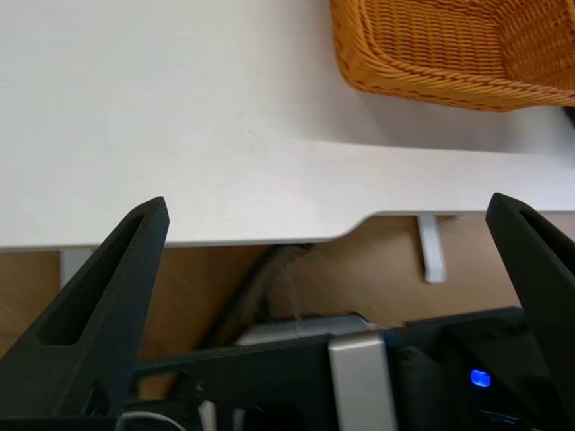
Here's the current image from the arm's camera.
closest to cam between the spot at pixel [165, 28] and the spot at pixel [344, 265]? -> I'd say the spot at pixel [165, 28].
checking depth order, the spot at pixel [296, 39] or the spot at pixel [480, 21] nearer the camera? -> Looks like the spot at pixel [296, 39].
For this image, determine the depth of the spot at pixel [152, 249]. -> Close to 10.7 cm.
